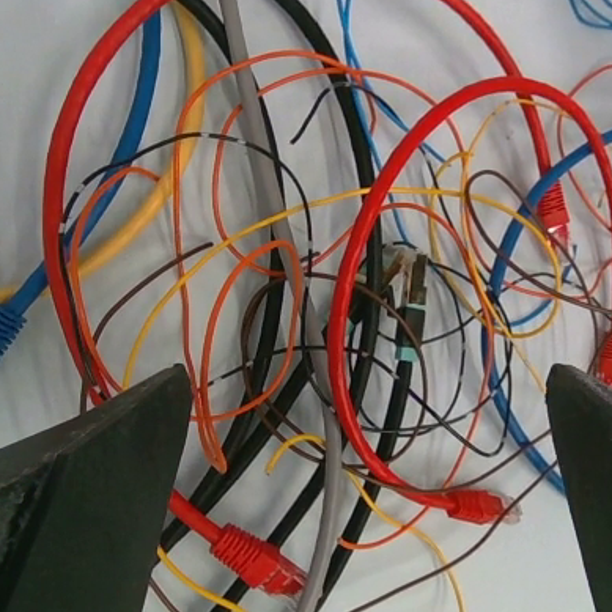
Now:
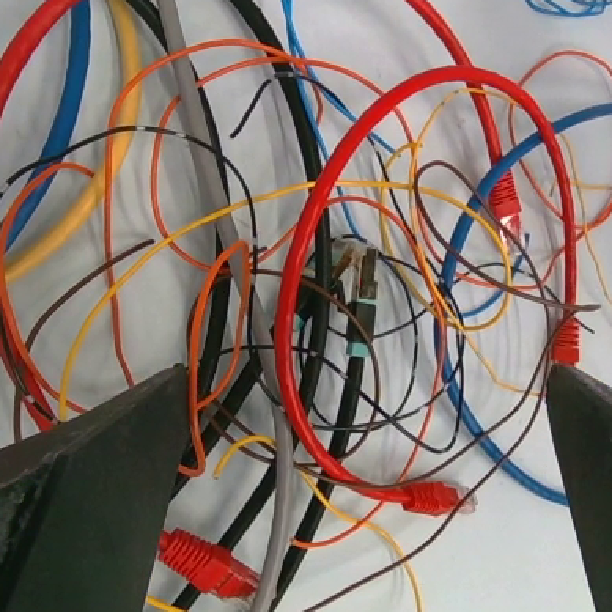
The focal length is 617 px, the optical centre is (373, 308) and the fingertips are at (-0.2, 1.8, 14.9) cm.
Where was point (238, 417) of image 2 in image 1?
[289, 417]
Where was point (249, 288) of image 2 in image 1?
[303, 291]
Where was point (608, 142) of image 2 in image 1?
out of view
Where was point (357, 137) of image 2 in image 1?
[410, 146]
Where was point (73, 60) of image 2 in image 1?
[143, 71]
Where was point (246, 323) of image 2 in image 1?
[299, 324]
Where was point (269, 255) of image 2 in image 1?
[322, 259]
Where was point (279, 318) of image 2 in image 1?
[332, 319]
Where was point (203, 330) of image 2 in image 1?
[257, 330]
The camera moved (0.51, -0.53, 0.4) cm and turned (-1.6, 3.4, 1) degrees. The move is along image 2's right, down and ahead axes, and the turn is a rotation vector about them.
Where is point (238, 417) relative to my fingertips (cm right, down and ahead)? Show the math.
In image 1: (289, 417)
Lens distortion: small
Without the rotation = (289, 417) rotated by (1.6, -3.4, -1) degrees = (254, 402)
Disparity in x = 254 - 238 = 16 px
Pixels from centre = 254 - 373 = -119 px
Depth = (focal length · move right - pixels from centre · move ahead) / disparity = (617 · 0.51 - (-119) · 0.4) / 16 = (314.67 - (-47.6)) / 16 = 362.27 / 16 = 22.6 cm
Right of the camera = (x - centre x) · depth / focal length = (238 - 373) · 22.6 / 617 = -4.9 cm
Down from the camera = (y - centre y) · depth / focal length = (417 - 308) · 22.6 / 617 = 4.0 cm
From the fingertips = (right, down, depth) - fingertips = (-4.9, 4.0, 22.6) - (-0.2, 1.8, 14.9) = (-4.7, 2.2, 7.7) cm
Is that point where the fingertips would close? no
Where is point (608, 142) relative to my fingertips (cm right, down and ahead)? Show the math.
In image 1: out of view, so can't triangulate
Depth by eye ≈ 35.0 cm
Right of the camera = (x - centre x) · depth / focal length = (608 - 373) · 35.0 / 617 = 13.3 cm
Down from the camera = (y - centre y) · depth / focal length = (142 - 308) · 35.0 / 617 = -9.4 cm
From the fingertips = (right, down, depth) - fingertips = (13.3, -9.4, 35.0) - (-0.2, 1.8, 14.9) = (13.5, -11.2, 20.1) cm
Is that point where the fingertips would close? no
